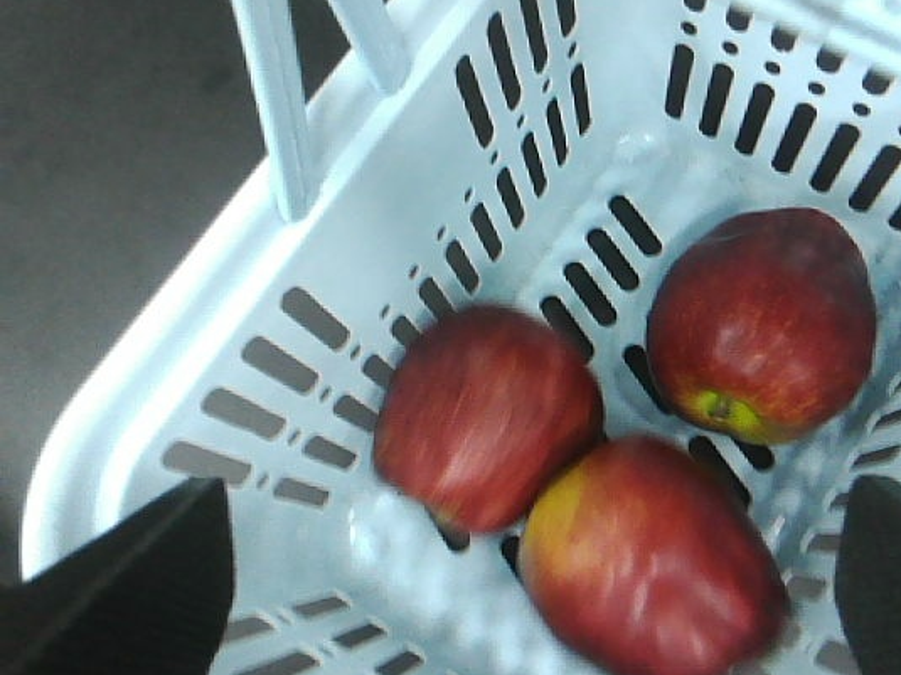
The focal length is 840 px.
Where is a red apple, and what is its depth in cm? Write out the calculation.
Position in the image: (492, 406)
Endpoints: (405, 492), (558, 336)
Span in the image = √((558 - 405)² + (492 - 336)²) = 219 px
Actual span ≈ 7.5 cm
Distance = focal length · actual span / span in the image = 840 · 7.5 / 219 = 28.8 cm
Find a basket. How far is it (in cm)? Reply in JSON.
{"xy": [593, 105], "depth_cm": 31.2}
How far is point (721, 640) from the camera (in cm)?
24.2
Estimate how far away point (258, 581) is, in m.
0.26
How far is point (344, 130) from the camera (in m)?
0.21
